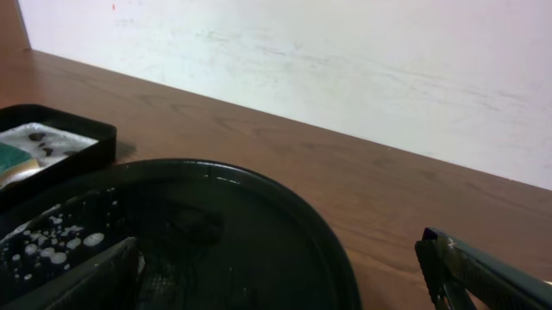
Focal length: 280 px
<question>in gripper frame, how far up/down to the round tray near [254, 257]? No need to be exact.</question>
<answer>Move the gripper 15 cm down.</answer>
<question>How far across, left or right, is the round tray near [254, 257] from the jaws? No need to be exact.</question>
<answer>About 2 cm left, I think.</answer>
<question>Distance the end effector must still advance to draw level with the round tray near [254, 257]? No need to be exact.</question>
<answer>15 cm ahead.</answer>
